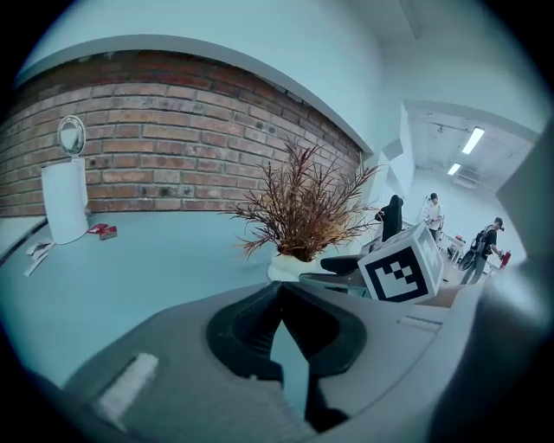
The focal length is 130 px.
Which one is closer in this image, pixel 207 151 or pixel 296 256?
pixel 296 256

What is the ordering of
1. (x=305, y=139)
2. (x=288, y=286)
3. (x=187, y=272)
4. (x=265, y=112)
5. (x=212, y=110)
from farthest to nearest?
(x=305, y=139) → (x=265, y=112) → (x=212, y=110) → (x=187, y=272) → (x=288, y=286)

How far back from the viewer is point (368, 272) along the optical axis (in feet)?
0.380

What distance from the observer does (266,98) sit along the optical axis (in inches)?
19.54

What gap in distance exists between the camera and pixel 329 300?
0.070 meters

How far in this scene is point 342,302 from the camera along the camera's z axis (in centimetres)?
6.7

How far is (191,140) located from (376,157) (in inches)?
58.50

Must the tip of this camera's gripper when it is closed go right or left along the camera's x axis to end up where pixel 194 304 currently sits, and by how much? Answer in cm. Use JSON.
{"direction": "left", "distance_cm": 5.8}

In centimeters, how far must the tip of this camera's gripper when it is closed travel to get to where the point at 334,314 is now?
5.7

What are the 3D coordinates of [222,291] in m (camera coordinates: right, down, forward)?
(-0.103, 0.131, 0.211)

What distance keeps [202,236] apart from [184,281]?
0.179m

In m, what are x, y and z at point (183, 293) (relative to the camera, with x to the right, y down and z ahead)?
(-0.164, 0.129, 0.180)

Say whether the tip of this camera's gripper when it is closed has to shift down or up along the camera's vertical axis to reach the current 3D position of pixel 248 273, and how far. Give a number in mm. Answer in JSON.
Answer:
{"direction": "down", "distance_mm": 66}

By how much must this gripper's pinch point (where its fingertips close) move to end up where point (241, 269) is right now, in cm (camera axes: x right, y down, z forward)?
(-9.2, 5.9, 16.7)

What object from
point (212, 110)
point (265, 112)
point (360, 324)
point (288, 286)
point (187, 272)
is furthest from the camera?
point (265, 112)

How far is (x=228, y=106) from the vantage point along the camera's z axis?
0.434m

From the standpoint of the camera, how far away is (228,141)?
0.498m

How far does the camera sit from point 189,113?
0.367 meters

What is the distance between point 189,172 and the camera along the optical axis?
0.459 m

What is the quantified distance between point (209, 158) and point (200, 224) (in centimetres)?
28.1

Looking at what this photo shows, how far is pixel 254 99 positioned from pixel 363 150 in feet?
3.887

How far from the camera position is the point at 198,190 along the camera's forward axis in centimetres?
50.7

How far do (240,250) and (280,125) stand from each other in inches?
25.04

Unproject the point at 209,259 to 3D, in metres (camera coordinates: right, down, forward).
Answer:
(-0.161, 0.094, 0.282)

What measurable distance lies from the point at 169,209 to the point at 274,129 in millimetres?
625

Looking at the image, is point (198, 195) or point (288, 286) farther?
point (198, 195)

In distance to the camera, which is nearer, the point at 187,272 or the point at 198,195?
the point at 187,272
